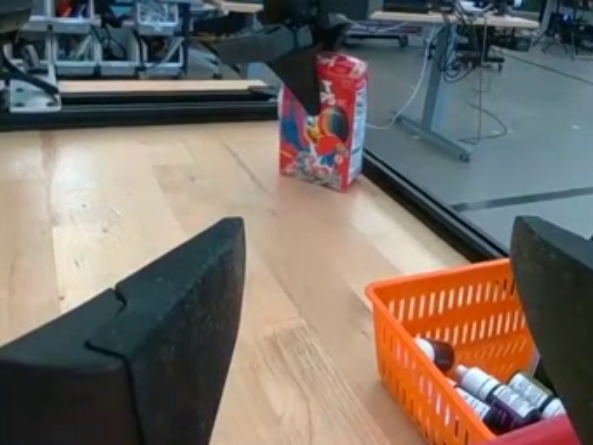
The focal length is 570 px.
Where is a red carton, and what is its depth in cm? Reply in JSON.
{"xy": [321, 138], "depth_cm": 53.9}
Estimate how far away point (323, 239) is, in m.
0.46
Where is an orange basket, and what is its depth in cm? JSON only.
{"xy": [456, 306], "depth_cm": 33.3}
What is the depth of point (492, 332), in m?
0.35
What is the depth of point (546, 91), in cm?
472.6
